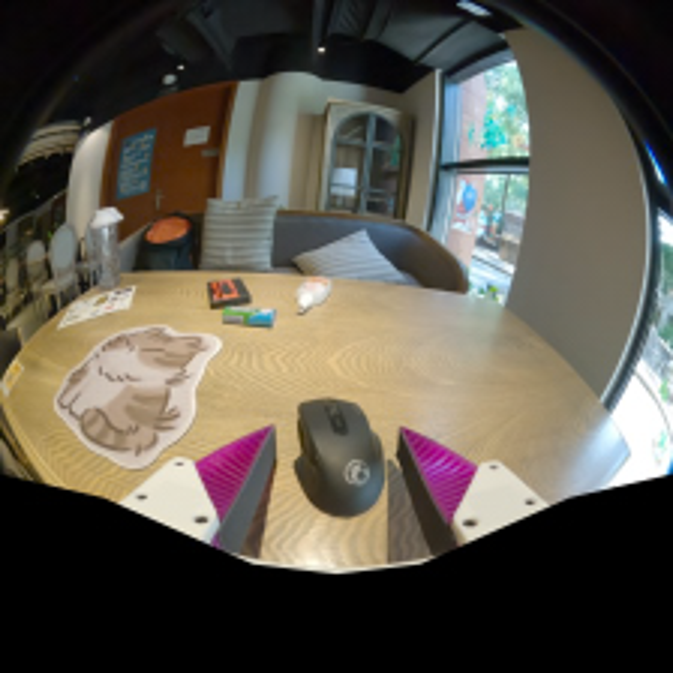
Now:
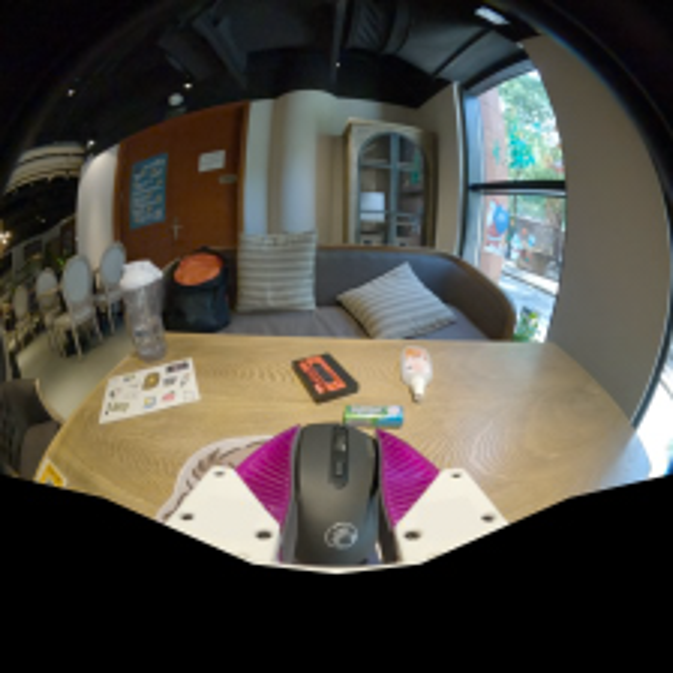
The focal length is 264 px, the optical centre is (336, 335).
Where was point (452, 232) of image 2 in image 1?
[421, 209]
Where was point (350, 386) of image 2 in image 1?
[242, 296]
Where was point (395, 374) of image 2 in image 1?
[292, 296]
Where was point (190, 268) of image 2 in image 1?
[161, 230]
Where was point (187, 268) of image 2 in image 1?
[159, 230]
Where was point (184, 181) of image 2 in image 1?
[170, 155]
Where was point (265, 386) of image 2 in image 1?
[179, 298]
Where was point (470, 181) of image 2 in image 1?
[442, 161]
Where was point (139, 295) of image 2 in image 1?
[101, 234]
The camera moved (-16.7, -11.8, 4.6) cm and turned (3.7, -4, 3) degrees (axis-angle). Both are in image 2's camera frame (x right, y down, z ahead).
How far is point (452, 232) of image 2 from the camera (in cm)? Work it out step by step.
Same point in image 1: (421, 209)
Lens distortion: too large to triangulate
Depth by eye ~ 199.2 cm
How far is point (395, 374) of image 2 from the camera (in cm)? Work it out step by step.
Same point in image 1: (292, 296)
Lens distortion: small
Corrected for the turn = (292, 296) rotated by (-3.7, 4, -3) degrees = (309, 315)
Parallax in x = 309 - 395 = -86 px
Pixels from centre = 309 - 336 = -27 px
Depth = (focal length * move right - pixels from centre * move ahead) / parallax = (264 * (-16.7) - (-27) * 4.6) / (-86) = (-4408.8 - (-124.2)) / (-86) = -4284.6 / (-86) = 49.8 cm
